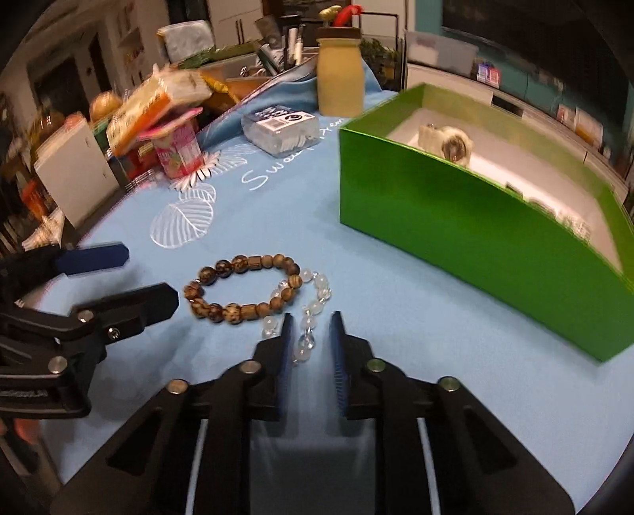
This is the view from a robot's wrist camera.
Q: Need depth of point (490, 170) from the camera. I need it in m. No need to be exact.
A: 0.21 m
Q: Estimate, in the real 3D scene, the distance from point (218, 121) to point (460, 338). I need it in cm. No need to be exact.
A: 32 cm
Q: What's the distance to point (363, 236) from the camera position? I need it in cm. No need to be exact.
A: 17 cm
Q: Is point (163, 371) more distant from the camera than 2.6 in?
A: yes
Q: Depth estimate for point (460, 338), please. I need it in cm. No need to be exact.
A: 12 cm
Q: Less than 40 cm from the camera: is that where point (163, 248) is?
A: yes
